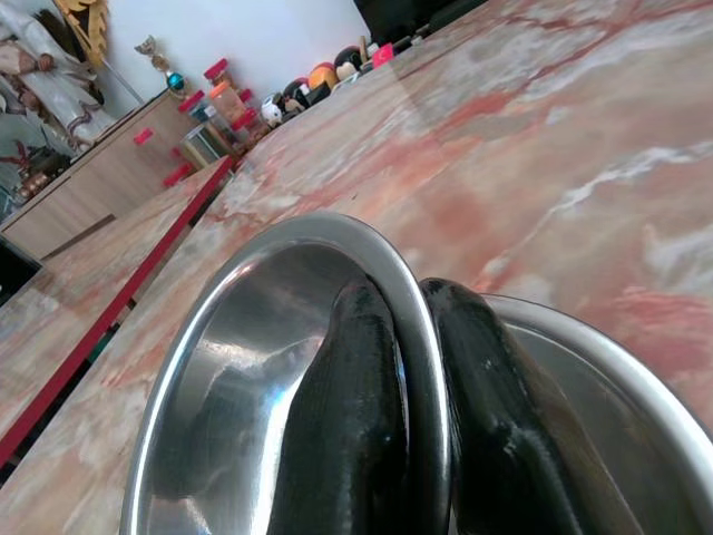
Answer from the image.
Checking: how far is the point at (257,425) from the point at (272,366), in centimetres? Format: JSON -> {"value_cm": 2.1}
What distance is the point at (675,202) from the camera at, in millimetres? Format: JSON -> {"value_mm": 203}
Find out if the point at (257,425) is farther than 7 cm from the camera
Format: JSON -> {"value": true}
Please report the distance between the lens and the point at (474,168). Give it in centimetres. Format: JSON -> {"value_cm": 32.7}
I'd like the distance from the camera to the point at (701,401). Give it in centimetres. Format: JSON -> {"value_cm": 13.7}
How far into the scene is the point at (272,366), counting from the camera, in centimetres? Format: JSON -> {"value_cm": 15.3}
